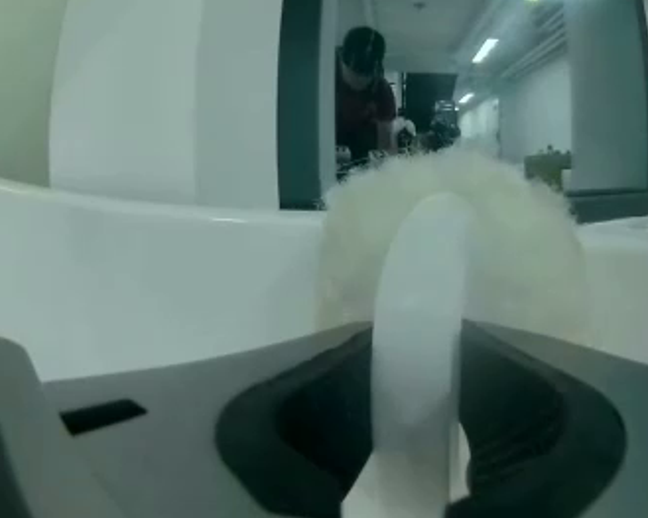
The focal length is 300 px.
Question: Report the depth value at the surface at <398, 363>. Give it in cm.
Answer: I'd say 10.2 cm.

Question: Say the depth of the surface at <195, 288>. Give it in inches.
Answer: About 7.7 in.

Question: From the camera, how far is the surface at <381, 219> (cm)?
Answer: 12.3 cm, roughly.

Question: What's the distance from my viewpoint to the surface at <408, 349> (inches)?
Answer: Its depth is about 4.0 in.

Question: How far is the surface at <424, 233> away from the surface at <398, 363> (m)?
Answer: The distance is about 0.047 m.

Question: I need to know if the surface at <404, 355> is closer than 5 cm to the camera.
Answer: No

